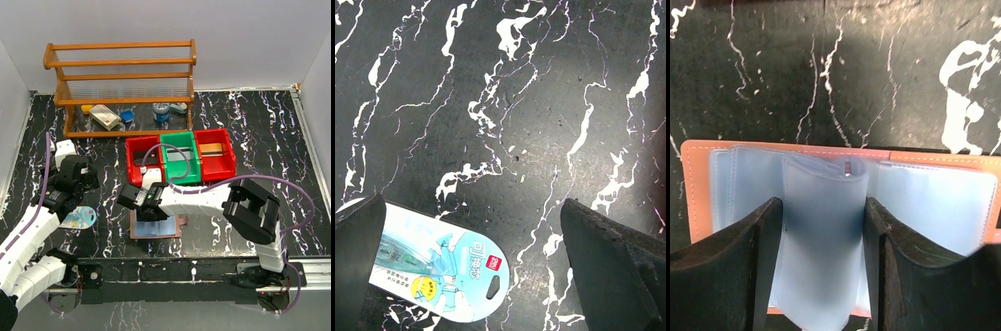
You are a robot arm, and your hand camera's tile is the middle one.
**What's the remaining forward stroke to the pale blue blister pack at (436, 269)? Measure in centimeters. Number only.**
1.6

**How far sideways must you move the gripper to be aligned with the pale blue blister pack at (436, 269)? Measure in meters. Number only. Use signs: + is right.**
-0.031

